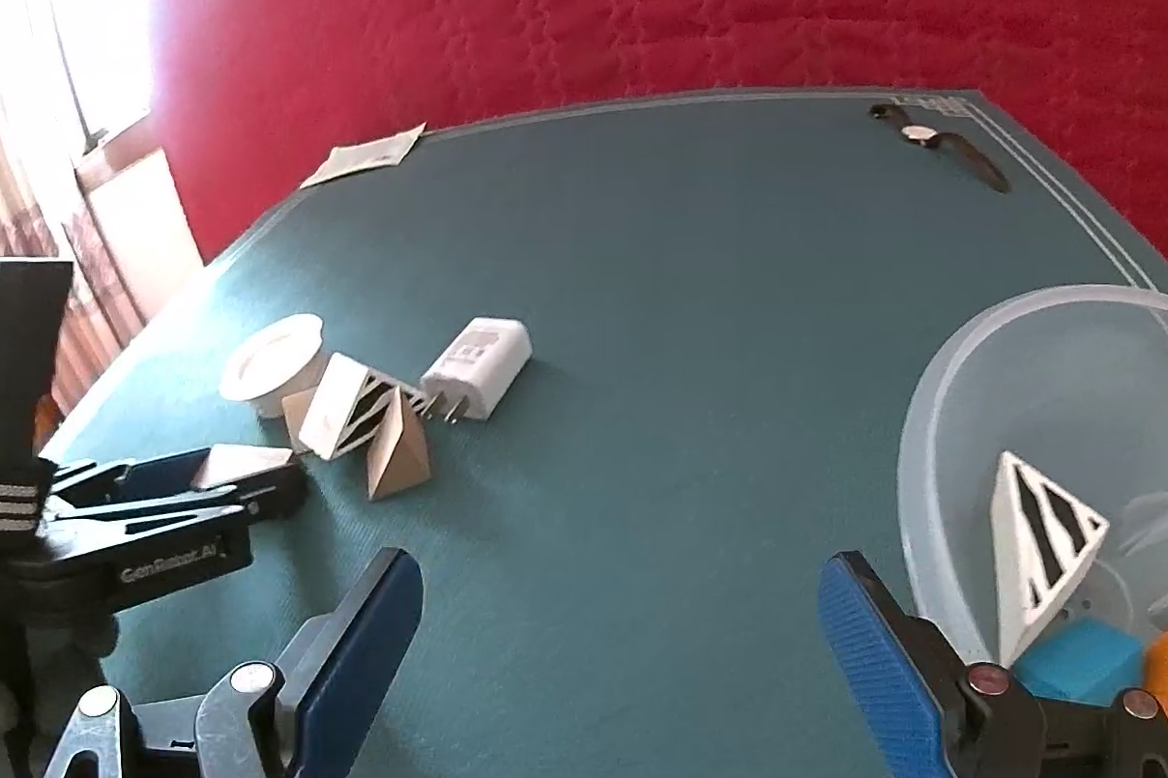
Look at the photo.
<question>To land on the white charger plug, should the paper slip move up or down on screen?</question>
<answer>Down.</answer>
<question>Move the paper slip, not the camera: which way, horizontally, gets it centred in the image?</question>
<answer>Right.</answer>
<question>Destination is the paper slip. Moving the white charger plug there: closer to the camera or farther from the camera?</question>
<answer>Farther.</answer>
